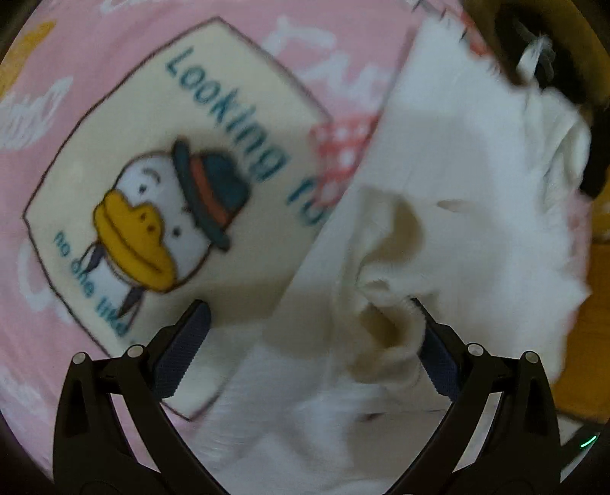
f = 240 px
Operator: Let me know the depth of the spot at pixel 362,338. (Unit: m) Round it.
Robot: 0.10 metres
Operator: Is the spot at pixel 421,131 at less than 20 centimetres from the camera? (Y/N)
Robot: Y
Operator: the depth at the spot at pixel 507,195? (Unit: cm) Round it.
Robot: 14 centimetres
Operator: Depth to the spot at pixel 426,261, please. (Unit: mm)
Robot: 115 millimetres
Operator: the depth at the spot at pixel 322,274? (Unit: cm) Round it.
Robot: 11 centimetres
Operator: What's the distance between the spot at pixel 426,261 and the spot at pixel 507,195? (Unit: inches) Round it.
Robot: 5 inches
